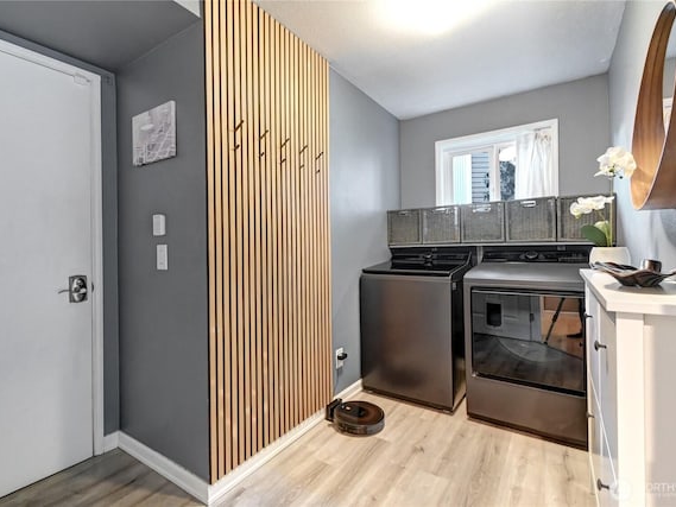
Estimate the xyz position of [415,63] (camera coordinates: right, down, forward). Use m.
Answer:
(0.58, -1.43, 2.51)

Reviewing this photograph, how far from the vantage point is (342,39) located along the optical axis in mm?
2228

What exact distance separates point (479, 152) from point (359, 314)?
2.02m

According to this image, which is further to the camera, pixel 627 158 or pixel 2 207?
pixel 2 207

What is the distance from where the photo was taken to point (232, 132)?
1.77 m

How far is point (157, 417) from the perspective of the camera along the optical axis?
192 cm

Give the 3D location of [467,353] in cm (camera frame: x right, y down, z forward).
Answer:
(94, 72, 243)

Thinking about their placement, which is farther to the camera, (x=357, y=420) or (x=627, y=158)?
(x=357, y=420)

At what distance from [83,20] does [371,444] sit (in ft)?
9.24

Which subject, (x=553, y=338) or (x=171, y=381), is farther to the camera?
(x=553, y=338)

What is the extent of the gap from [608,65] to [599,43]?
1.35ft

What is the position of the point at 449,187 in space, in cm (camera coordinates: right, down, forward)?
(116, -69, 348)

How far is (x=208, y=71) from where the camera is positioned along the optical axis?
1.66m

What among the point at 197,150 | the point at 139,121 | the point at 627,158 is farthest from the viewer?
the point at 139,121

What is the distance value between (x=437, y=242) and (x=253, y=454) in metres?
2.23

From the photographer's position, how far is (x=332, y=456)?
2.01 m

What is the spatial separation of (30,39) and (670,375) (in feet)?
9.78

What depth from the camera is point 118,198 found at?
215cm

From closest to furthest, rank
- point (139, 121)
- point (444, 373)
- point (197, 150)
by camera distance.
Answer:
point (197, 150)
point (139, 121)
point (444, 373)

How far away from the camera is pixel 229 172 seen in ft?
5.76

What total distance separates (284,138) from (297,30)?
2.33 feet

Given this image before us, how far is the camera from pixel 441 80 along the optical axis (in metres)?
2.76

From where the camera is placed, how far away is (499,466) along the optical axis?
1888 millimetres
